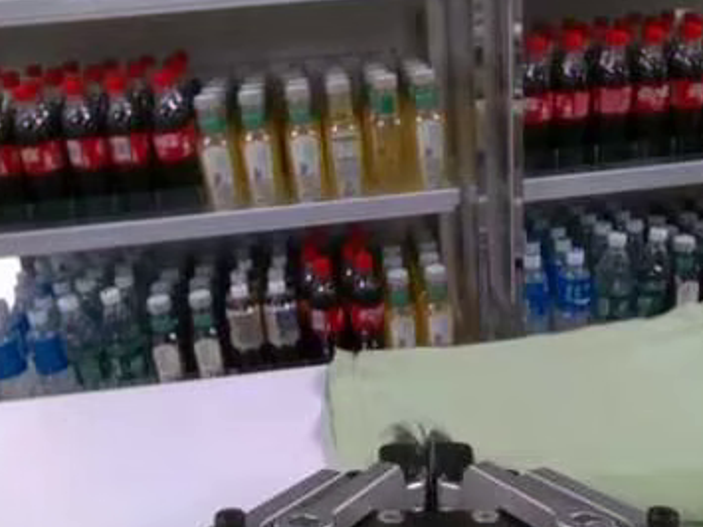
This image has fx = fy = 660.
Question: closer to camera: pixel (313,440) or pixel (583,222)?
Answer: Pixel (313,440)

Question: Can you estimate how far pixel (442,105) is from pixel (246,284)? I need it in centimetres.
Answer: 47.0 cm

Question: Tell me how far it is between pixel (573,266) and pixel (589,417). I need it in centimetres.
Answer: 87.6 cm

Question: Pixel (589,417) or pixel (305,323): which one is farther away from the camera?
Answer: Pixel (305,323)

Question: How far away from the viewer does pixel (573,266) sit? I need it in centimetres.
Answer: 119.7 cm

